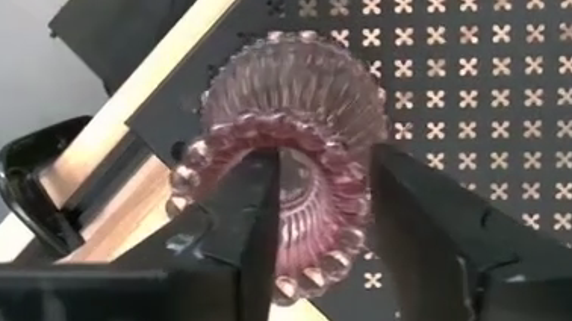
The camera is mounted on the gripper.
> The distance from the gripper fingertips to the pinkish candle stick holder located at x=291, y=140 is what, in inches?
0.4
